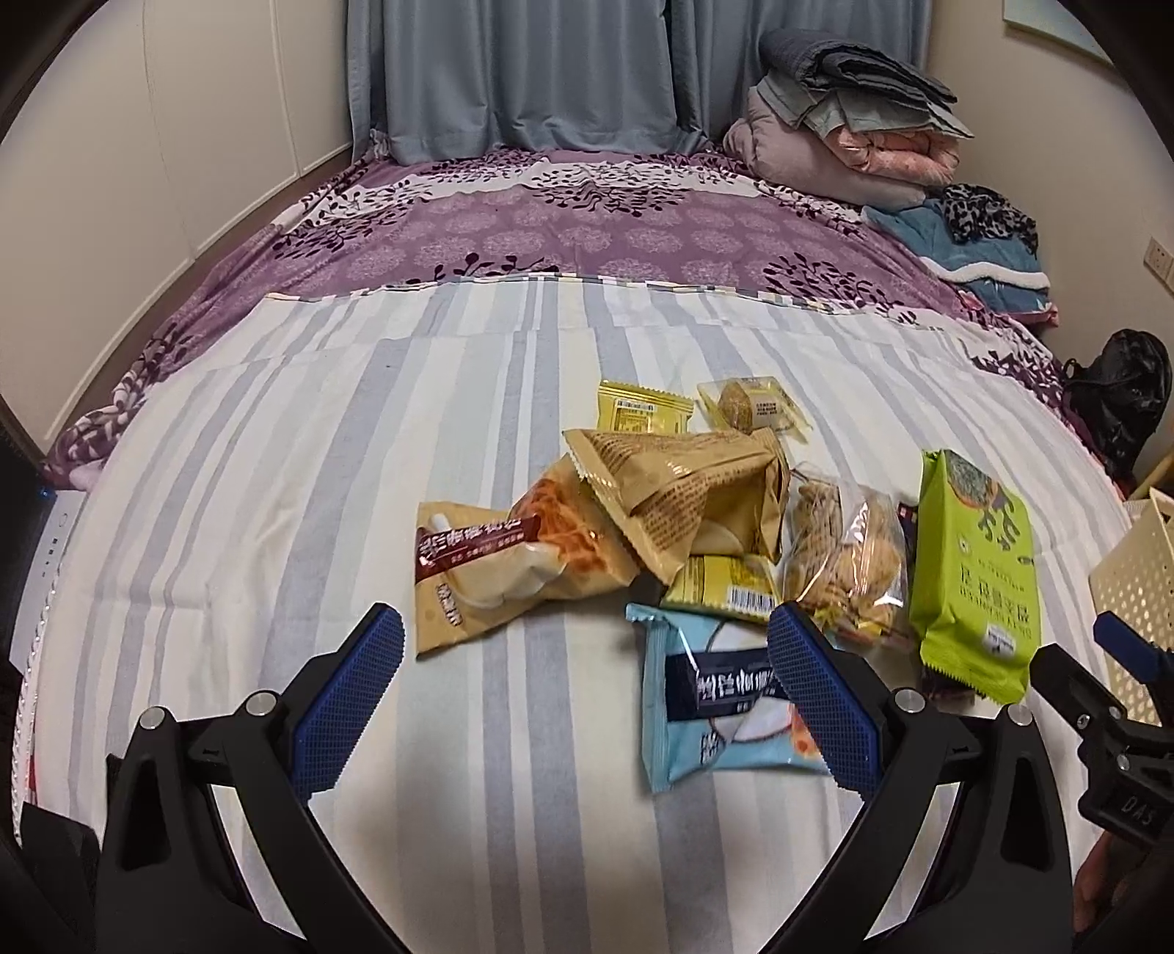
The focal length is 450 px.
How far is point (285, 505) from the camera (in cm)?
23.8
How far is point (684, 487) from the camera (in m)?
0.167
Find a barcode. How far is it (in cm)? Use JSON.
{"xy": [750, 599], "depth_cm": 16.9}
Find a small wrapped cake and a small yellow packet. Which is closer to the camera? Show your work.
Small wrapped cake: at (749, 408), depth ≈ 26.7 cm
Small yellow packet: at (643, 408), depth ≈ 23.8 cm
Depths: 23.8 < 26.7
Closer: small yellow packet
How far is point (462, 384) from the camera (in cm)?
32.0
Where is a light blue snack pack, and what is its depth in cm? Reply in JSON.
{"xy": [705, 698], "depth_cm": 14.5}
